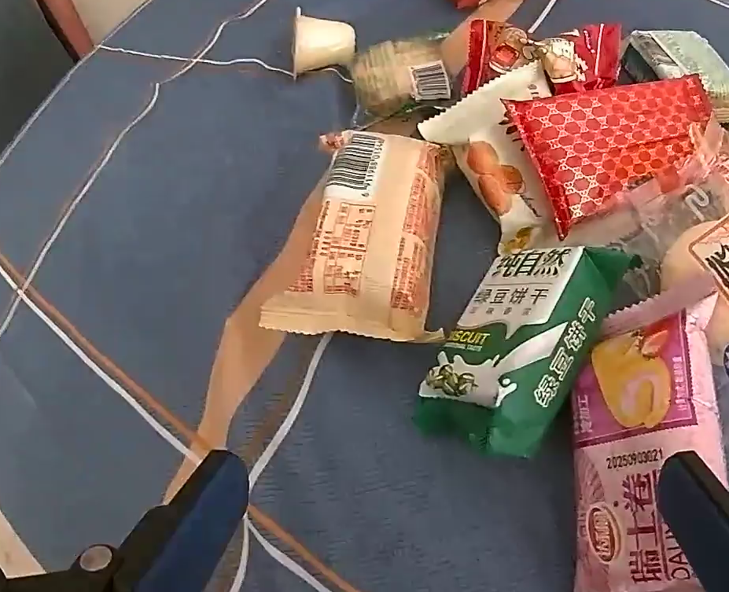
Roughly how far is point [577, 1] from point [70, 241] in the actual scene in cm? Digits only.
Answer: 39.2
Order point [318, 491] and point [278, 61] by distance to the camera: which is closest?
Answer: point [318, 491]
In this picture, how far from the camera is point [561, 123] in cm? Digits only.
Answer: 19.9
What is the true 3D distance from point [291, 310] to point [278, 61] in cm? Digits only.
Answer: 20.2
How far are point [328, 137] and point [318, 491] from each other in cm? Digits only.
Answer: 17.7
